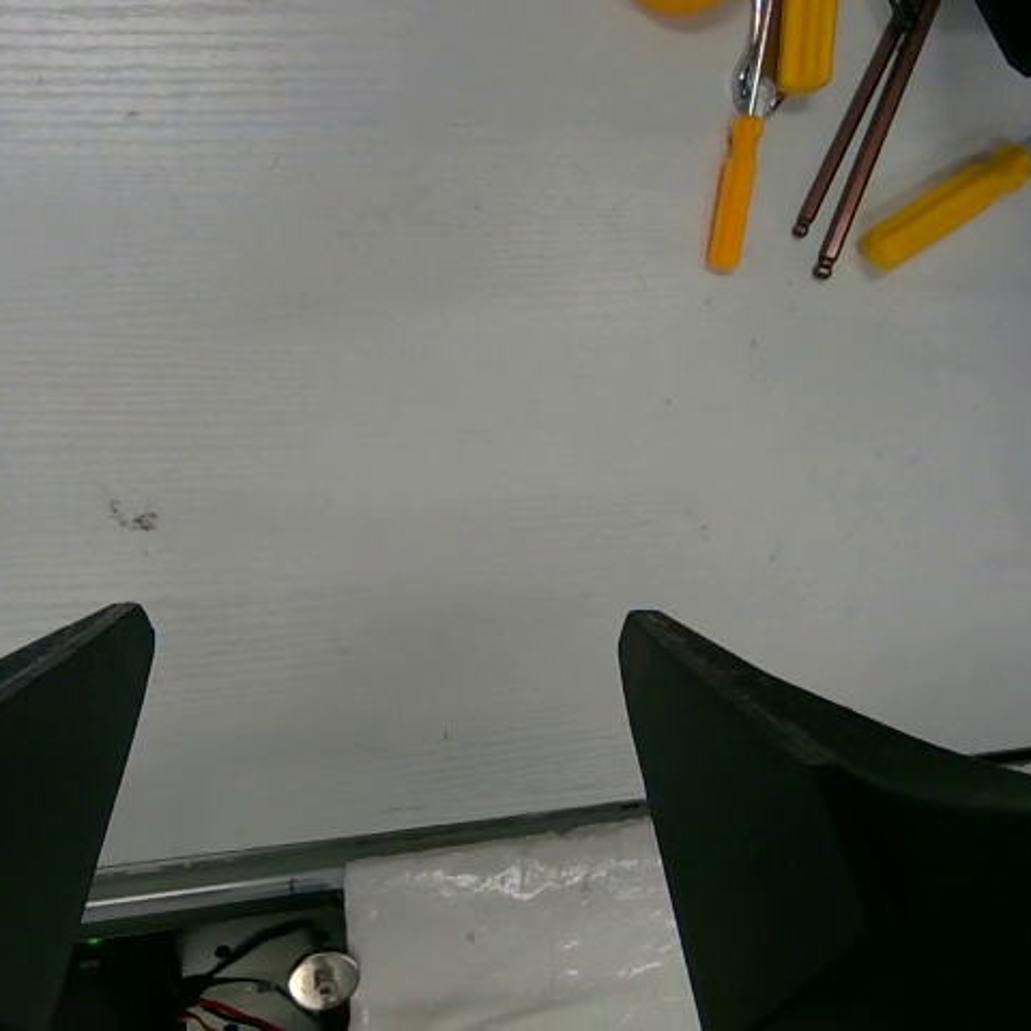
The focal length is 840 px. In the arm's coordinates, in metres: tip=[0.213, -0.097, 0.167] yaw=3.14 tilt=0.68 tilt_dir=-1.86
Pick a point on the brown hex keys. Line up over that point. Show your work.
Brown hex keys: at (877, 134)
Spot straight below the gripper: (302, 476)
Gap right in the image ≈ 0.208 m
Gap up in the image ≈ 0.120 m
Image right, in the arm's axes = (cos(yaw), sin(yaw)) = (cos(3.14), sin(3.14)) = (-1.000, 0.002)
Image up, in the arm's axes = (-sin(yaw), cos(yaw)) = (-0.002, -1.000)
Move = gap right · image right + gap up · image up = 0.208 · (-1.000, 0.002) + 0.120 · (-0.002, -1.000) = (-0.208, -0.120) m
Target = tip + move = (0.213, -0.097) + (-0.208, -0.120) = (0.005, -0.217) m
Length of the move = √((-0.208)² + (-0.120)²) = 0.240 m
Already lined up (within 0.02 m)? 0.240 ≥ 0.02, so no
